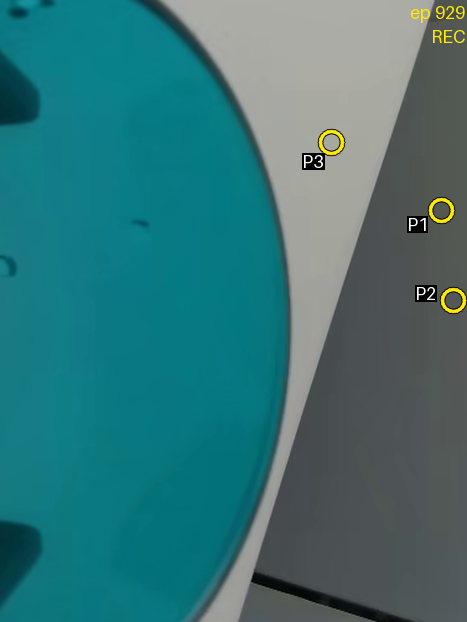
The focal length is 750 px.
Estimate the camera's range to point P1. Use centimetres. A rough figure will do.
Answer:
44
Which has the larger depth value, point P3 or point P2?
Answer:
point P2
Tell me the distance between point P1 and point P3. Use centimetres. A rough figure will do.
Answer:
15
